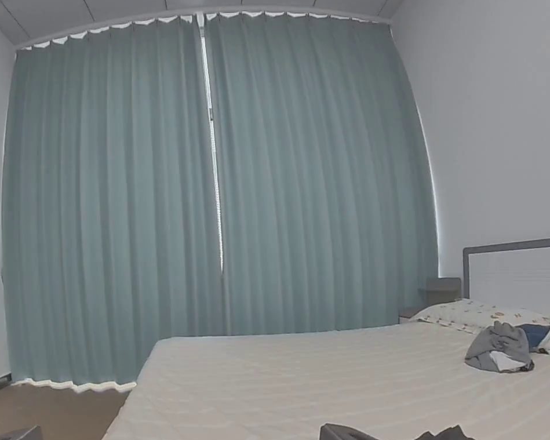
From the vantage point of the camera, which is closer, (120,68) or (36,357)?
(36,357)

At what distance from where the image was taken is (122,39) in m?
2.13

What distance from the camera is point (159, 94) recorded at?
208.6 cm

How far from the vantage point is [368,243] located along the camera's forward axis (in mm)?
2205

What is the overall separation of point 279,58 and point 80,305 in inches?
94.00

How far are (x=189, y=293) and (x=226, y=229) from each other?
1.594ft

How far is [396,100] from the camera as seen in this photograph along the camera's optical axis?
8.190 ft

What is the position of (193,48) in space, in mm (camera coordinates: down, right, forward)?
(-1363, -548, 2221)

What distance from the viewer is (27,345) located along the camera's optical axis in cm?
151.5

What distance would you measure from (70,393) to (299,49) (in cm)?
309.7

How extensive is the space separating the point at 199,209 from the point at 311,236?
2.542 ft

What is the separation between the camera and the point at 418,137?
2.47 metres

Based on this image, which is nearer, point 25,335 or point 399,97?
point 25,335

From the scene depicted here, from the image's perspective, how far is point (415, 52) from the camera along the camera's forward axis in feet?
7.90

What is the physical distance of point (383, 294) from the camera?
2.17 m

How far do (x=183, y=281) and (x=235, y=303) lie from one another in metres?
0.37

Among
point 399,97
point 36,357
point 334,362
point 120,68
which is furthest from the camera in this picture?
point 399,97

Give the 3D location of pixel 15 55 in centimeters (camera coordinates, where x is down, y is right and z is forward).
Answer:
(-163.9, -210.8, 192.8)

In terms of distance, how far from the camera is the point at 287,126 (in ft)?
7.32

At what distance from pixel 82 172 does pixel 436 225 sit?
2668 millimetres

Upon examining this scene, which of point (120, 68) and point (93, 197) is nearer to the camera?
point (93, 197)

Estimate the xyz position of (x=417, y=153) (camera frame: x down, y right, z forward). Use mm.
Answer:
(-540, 1138, 2436)

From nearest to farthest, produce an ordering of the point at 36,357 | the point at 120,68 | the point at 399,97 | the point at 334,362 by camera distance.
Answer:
the point at 334,362
the point at 36,357
the point at 120,68
the point at 399,97
